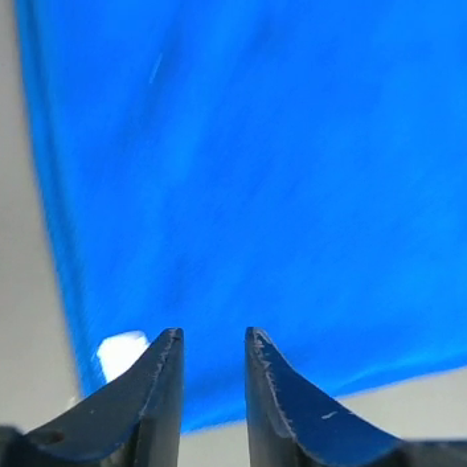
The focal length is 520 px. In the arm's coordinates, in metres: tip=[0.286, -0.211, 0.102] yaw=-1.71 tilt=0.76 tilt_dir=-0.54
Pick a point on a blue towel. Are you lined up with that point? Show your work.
Blue towel: at (330, 154)
Going straight down, the gripper lands at: (147, 286)
Error right in the picture ≈ 0.087 m
Error up in the picture ≈ 0.057 m
Picture right, in the arm's axes = (cos(yaw), sin(yaw)) = (cos(-1.71), sin(-1.71)) = (-0.139, -0.990)
Picture up, in the arm's axes = (-sin(yaw), cos(yaw)) = (0.990, -0.139)
Move = error right * picture right + error up * picture up = 0.087 * (-0.139, -0.990) + 0.057 * (0.990, -0.139) = (0.044, -0.094) m
New position = tip + move = (0.286, -0.211) + (0.044, -0.094) = (0.330, -0.305) m
Distance to move = sqrt(0.044^2 + (-0.094)^2) = 0.104 m
Lined up (within 0.02 m)? 0.104 >= 0.02, so no
